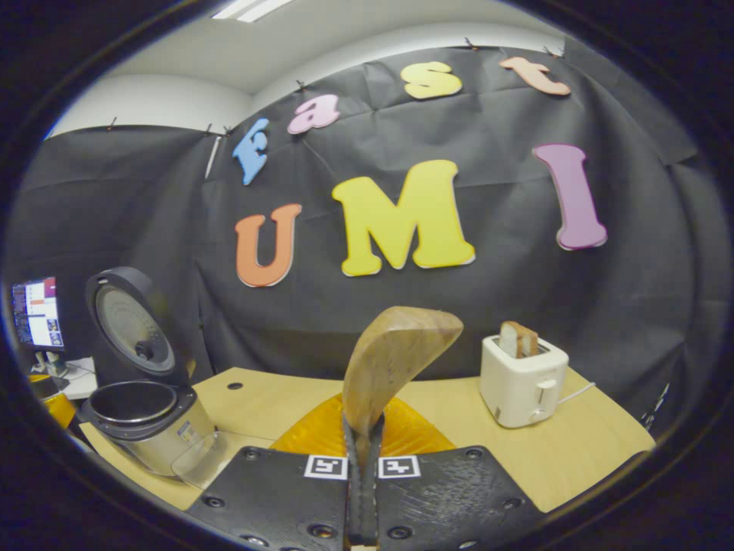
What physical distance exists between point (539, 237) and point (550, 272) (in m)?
0.092

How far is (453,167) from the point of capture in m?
0.546

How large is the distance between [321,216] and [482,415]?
2.387 feet

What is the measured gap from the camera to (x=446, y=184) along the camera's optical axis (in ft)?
1.821

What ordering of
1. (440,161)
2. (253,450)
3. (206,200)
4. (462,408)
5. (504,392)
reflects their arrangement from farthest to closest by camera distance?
(206,200), (440,161), (462,408), (504,392), (253,450)

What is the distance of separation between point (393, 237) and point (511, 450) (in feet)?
1.933

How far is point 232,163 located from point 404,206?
939mm

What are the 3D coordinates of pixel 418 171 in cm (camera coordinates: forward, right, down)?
(58.7, 13.2, -30.5)

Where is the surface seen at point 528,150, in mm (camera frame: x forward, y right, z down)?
(450, 394, -360)

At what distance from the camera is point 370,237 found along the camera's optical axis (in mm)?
653

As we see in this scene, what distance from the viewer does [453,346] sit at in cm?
57.2

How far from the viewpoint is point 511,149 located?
18.66 inches

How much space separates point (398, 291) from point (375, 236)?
0.168 meters

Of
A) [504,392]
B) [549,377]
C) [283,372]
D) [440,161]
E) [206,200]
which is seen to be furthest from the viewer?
[206,200]

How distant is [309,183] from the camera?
767mm

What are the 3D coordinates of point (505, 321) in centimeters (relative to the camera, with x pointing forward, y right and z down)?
(51.2, 32.1, 11.3)

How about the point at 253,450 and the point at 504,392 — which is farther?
the point at 504,392

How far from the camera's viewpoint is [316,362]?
732 millimetres

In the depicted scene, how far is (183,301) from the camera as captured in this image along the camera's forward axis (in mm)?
935

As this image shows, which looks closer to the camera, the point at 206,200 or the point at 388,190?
the point at 388,190

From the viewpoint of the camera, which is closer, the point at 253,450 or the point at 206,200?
the point at 253,450

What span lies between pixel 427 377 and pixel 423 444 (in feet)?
2.019

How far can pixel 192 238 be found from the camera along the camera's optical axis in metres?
1.001
